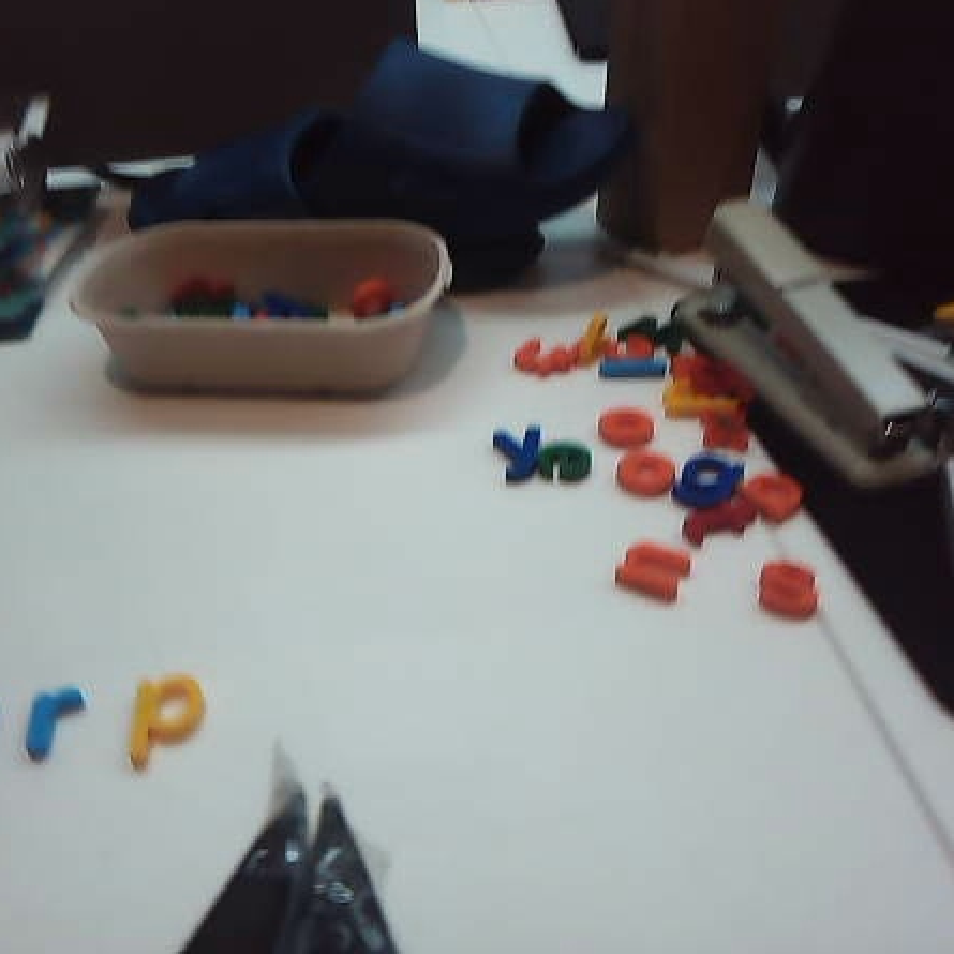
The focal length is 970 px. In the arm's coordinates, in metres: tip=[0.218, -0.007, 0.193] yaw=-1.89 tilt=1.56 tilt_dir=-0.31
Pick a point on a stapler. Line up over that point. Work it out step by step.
Stapler: at (777, 320)
Going straight down, the gripper lands: below the picture
Error right in the picture ≈ 0.159 m
Error up in the picture ≈ 0.342 m
Picture right, in the arm's axes = (cos(yaw), sin(yaw)) = (cos(-1.89), sin(-1.89)) = (-0.314, -0.949)
Picture up, in the arm's axes = (-sin(yaw), cos(yaw)) = (0.949, -0.314)
Move = error right × picture right + error up × picture up = 0.159 × (-0.314, -0.949) + 0.342 × (0.949, -0.314) = (0.275, -0.258) m
Target = tip + move = (0.218, -0.007) + (0.275, -0.258) = (0.493, -0.265) m
Length of the move = √(0.275² + (-0.258)²) = 0.377 m
Lined up already (within 0.02 m)? 0.377 ≥ 0.02, so no
